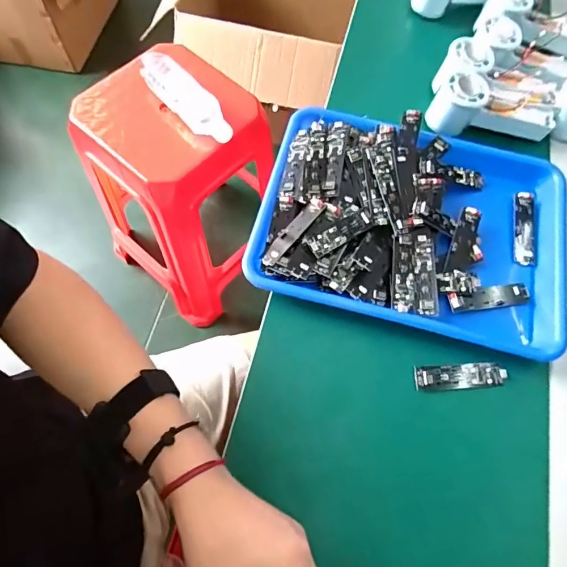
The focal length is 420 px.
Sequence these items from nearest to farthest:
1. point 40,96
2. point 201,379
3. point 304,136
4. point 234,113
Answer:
1. point 304,136
2. point 201,379
3. point 234,113
4. point 40,96

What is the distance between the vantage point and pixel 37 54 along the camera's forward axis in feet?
4.836

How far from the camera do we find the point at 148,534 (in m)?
0.493

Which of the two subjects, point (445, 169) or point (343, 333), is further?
point (445, 169)

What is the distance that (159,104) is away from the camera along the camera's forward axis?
2.718ft

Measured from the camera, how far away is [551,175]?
49.8 cm

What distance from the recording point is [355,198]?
0.469 meters

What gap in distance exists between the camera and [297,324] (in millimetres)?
431

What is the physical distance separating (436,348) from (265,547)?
0.808ft

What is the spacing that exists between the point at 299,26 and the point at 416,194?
1.216 meters

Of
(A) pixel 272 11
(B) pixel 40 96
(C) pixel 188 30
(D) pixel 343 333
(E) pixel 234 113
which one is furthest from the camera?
(B) pixel 40 96

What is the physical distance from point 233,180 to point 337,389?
1.041 meters

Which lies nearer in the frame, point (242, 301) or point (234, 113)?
point (234, 113)

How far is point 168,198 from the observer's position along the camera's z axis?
0.793 metres

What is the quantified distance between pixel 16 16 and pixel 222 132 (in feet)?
3.650

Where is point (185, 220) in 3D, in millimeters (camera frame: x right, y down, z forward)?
(-201, -128, 857)

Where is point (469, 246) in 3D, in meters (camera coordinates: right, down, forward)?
(0.209, -0.041, 0.470)

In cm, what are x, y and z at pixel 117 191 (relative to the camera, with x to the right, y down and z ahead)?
(-46.3, -25.7, 116.8)

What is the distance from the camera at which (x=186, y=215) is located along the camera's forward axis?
84.7 cm

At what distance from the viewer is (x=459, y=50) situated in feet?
1.713

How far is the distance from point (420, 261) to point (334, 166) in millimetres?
143

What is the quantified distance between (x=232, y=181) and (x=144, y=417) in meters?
1.117

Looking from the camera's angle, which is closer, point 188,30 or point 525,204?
point 525,204
